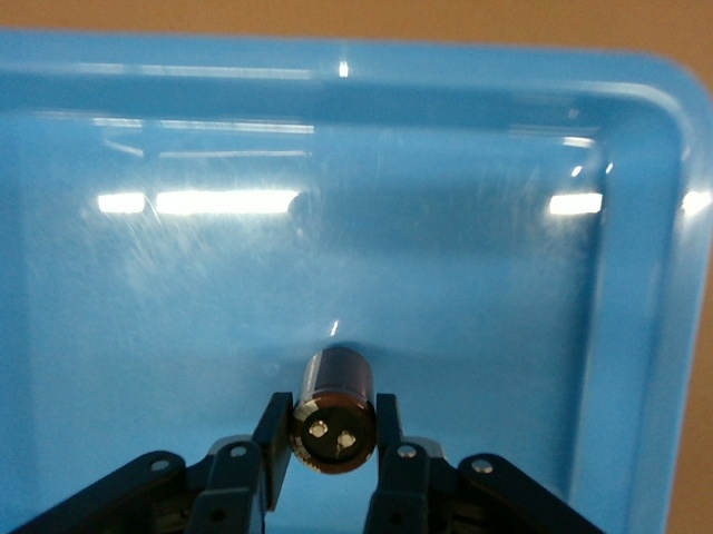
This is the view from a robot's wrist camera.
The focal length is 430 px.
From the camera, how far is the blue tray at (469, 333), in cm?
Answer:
19.3 centimetres.
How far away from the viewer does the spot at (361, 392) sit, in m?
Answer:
0.152 metres.
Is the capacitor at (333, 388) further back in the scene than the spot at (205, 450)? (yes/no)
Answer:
No.
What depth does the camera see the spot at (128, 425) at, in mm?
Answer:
202 millimetres.
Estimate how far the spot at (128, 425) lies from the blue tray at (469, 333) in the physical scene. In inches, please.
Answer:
6.5 inches.
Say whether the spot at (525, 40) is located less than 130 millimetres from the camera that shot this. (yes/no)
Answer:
No.
